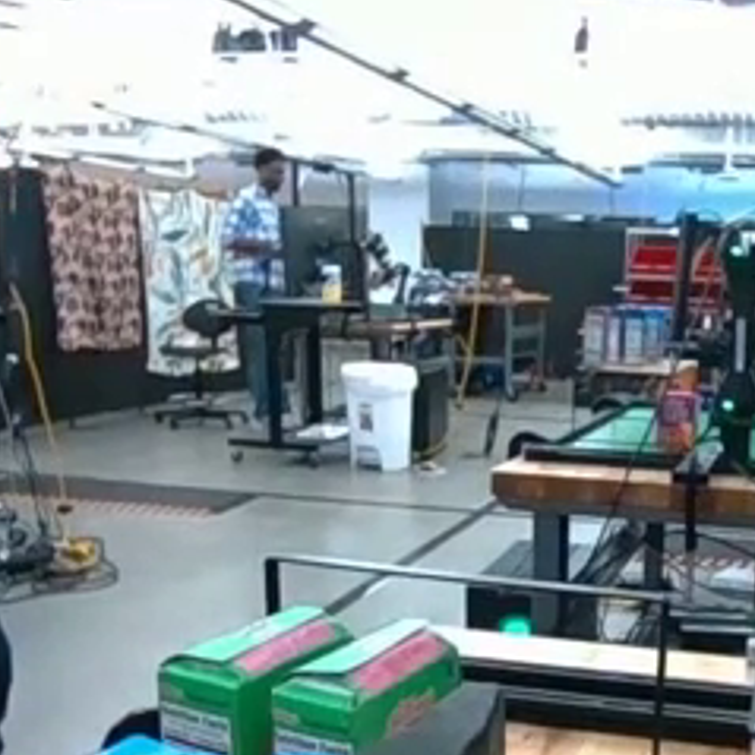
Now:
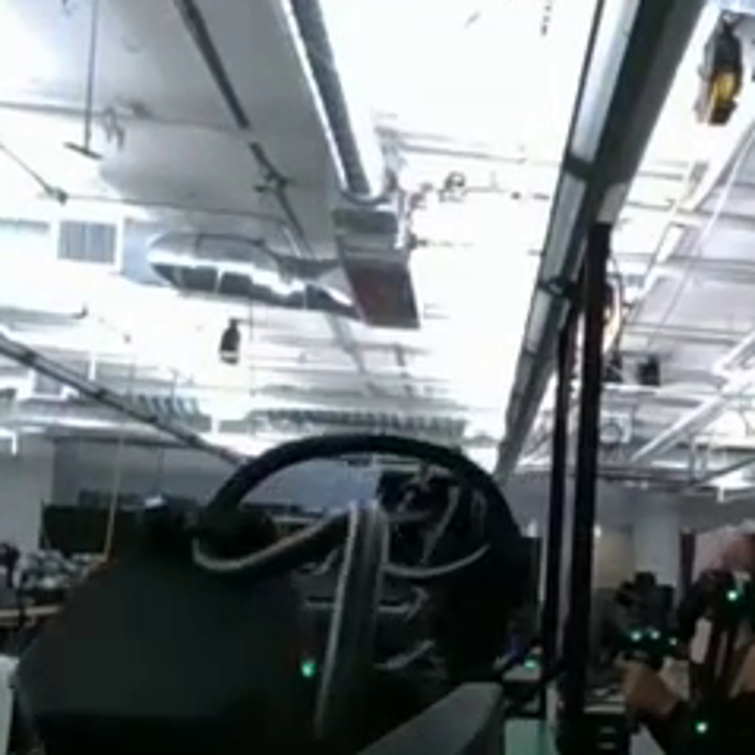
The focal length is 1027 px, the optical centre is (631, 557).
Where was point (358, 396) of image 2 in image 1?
[712, 94]
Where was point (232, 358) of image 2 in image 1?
[584, 60]
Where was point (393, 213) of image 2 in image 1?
out of view
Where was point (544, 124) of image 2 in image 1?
out of view
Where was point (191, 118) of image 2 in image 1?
out of view
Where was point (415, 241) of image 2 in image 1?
out of view
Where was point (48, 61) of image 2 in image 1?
out of view
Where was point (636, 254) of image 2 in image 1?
out of view
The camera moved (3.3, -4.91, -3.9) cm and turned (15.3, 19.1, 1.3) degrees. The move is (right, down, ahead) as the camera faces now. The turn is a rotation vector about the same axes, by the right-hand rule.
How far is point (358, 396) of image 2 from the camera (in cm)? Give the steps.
Same point in image 1: (712, 94)
Lens distortion: small
Corrected for the turn = (712, 94) rotated by (-15.3, -19.1, -1.3) degrees = (362, 390)
Disparity in y = 390 - 396 = -6 px, too small to triangulate
Depth by eye ≈ 572.7 cm
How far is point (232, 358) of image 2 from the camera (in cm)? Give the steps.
Same point in image 1: (584, 60)
Lens distortion: small
Corrected for the turn = (584, 60) rotated by (-15.3, -19.1, -1.3) degrees = (232, 350)
Disparity in y = 350 - 358 = -8 px, too small to triangulate
Depth by eye ≈ 547.9 cm
